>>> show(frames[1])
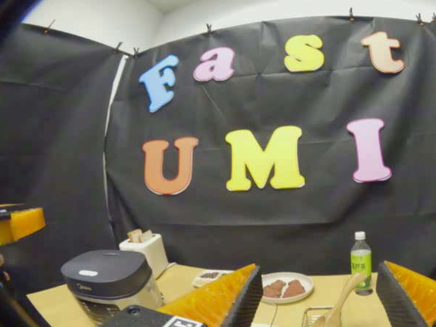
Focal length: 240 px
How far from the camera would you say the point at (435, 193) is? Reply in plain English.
The camera is separated from the point at (435, 193) by 65.7 cm.
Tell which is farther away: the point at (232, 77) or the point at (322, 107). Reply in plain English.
Of the point at (232, 77) and the point at (322, 107), the one farther from the camera is the point at (232, 77).
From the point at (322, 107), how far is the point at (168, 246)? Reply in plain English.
The actual distance between the point at (322, 107) and the point at (168, 246) is close to 107.3 cm.
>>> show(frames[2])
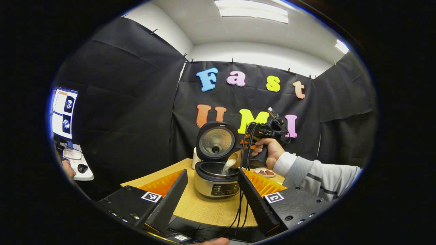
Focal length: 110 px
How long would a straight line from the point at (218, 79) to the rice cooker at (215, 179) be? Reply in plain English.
The distance from the point at (218, 79) to the rice cooker at (215, 179) is 118.2 cm.
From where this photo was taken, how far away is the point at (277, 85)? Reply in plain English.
The point at (277, 85) lies at roughly 113.2 cm from the camera.
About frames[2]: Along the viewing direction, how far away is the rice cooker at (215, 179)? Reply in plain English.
The distance between the lens and the rice cooker at (215, 179) is 36.7 cm.
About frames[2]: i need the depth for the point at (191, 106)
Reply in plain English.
The camera is separated from the point at (191, 106) by 114.3 cm.
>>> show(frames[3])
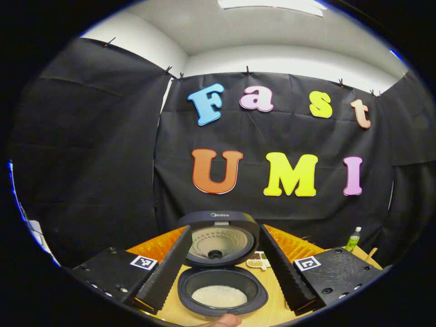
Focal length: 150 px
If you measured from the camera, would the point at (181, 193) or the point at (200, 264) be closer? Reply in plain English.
Looking at the point at (181, 193) and the point at (200, 264), what sits nearer the lens is the point at (200, 264).
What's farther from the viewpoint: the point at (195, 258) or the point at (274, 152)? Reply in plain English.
Of the point at (195, 258) and the point at (274, 152), the more remote from the camera is the point at (274, 152).
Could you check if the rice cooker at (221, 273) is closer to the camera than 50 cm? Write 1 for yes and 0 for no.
1
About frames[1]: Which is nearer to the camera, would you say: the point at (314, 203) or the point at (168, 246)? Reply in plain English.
Of the point at (314, 203) and the point at (168, 246), nearest the camera position is the point at (314, 203).
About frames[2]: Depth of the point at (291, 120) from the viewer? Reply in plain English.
The point at (291, 120) sits 106.7 cm from the camera.
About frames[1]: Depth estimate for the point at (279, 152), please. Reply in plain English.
The point at (279, 152) sits 103.3 cm from the camera.
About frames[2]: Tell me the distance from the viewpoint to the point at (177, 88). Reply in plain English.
The point at (177, 88) is at a depth of 113.1 cm.
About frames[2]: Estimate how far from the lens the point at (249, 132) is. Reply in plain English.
Looking through the camera, the point at (249, 132) is about 33.6 cm away.
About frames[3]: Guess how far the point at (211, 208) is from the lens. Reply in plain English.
The point at (211, 208) sits 85.3 cm from the camera.
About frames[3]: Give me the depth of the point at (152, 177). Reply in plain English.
Along the camera's viewing axis, the point at (152, 177) is 87.6 cm out.
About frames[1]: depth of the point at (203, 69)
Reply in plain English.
The range from the camera to the point at (203, 69) is 120.4 cm.
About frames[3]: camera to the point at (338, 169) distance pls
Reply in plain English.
The picture puts the point at (338, 169) at a depth of 71.2 cm.
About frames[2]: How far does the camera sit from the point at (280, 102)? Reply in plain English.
The point at (280, 102) is at a depth of 112.3 cm.
